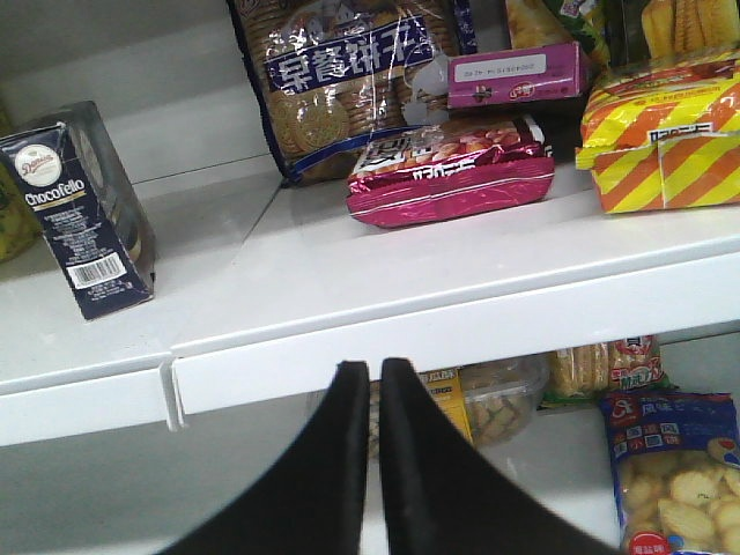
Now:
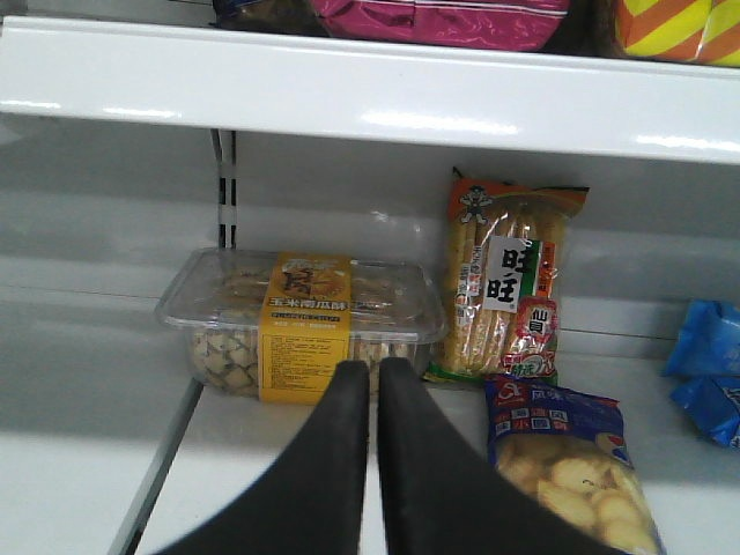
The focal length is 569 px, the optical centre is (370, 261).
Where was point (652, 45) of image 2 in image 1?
[627, 207]
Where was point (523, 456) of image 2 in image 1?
[642, 475]
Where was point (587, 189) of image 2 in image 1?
hidden
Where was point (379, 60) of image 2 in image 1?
[413, 319]
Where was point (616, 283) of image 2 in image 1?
hidden
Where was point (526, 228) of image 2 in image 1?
hidden
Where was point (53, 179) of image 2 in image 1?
hidden
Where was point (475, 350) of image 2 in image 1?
[582, 373]
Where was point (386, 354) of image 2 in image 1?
[500, 404]
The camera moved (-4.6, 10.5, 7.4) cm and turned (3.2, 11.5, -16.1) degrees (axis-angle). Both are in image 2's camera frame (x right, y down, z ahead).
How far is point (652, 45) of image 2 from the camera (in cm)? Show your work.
In image 1: (627, 207)
Lens distortion: small
Without the rotation = (627, 207) rotated by (-3.2, -11.5, 16.1) degrees = (501, 294)
Disparity in y = 294 - 45 = 249 px
Pixels from centre = 294 - 261 = 33 px
Depth = (focal length × move down - pixels from centre × move ahead) / disparity = (569 × 10.5 - 33 × 7.4) / 249 = (5974.5 - 244.2) / 249 = 5730.3 / 249 = 23.0 cm
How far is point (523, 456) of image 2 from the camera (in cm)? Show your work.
In image 1: (642, 475)
Lens distortion: small
Without the rotation = (642, 475) rotated by (-3.2, -11.5, 16.1) degrees = (449, 547)
Disparity in y = 547 - 456 = 91 px
Pixels from centre = 547 - 261 = 286 px
Depth = (focal length × move down - pixels from centre × move ahead) / disparity = (569 × 10.5 - 286 × 7.4) / 91 = (5974.5 - 2116.4) / 91 = 3858.1 / 91 = 42.4 cm
